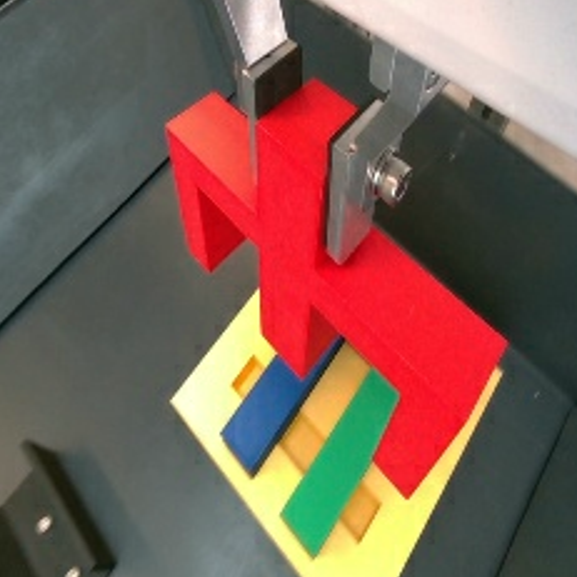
How far into the scene is the spot at (x=128, y=126), counting from the camera? Answer: The camera is 522 mm from the spot at (x=128, y=126).
How far into the scene is the spot at (x=198, y=460), counting from the camera? Answer: The camera is 413 mm from the spot at (x=198, y=460).
How far into the scene is the spot at (x=500, y=208), counting from the camera? Answer: The camera is 371 mm from the spot at (x=500, y=208).
